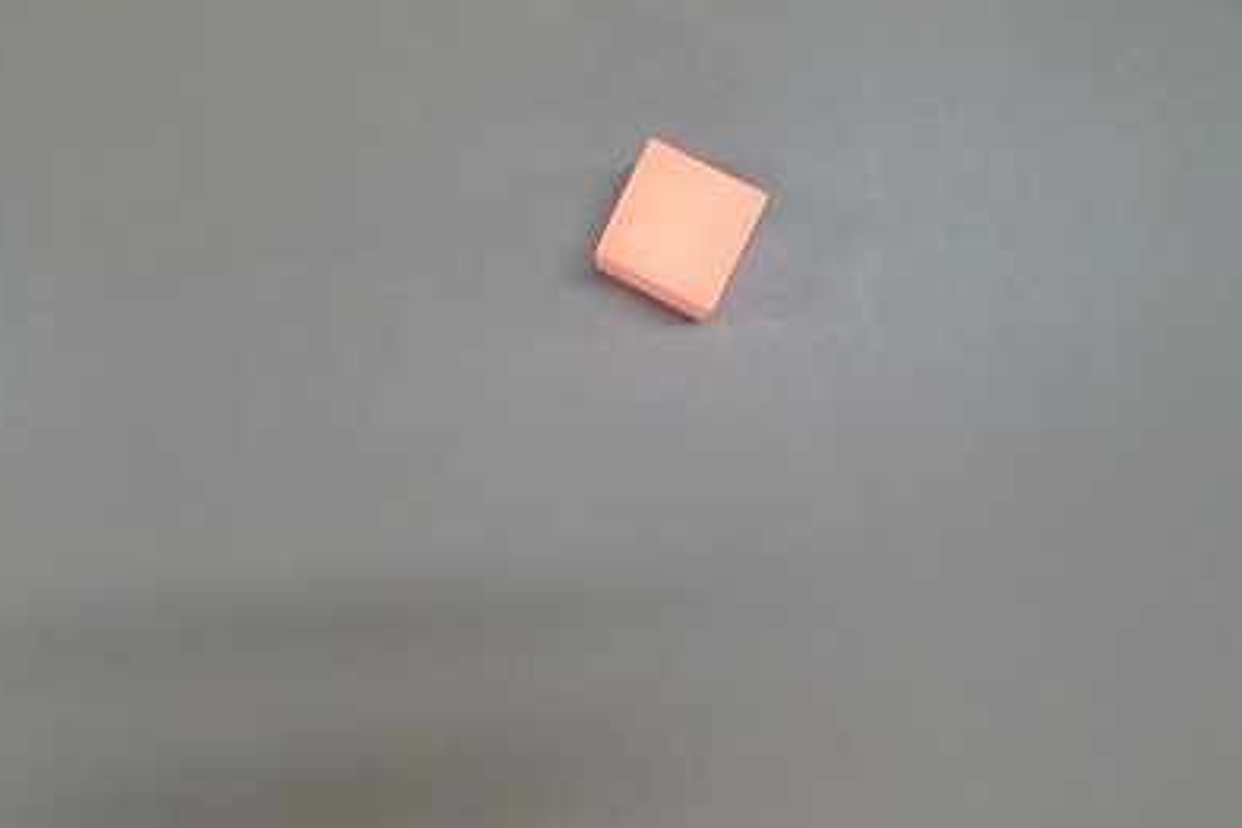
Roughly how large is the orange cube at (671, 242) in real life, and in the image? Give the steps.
Real size ~ 6.6 cm
Opposite edges: (645, 296), (710, 166)
Size in the image = sqrt((710 - 645)**2 + (296 - 166)**2) = 145 px
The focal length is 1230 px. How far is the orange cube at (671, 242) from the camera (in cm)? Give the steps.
Depth = focal length * real size / size in the image = 1230 * 6.6 / 145 = 56.0 cm
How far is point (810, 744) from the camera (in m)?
0.665
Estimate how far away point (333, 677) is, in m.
0.666
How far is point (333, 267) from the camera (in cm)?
63.4
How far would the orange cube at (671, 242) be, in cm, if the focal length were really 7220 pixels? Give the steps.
Depth = focal length * real size / size in the image = 7220 * 6.6 / 145 = 328.6 cm
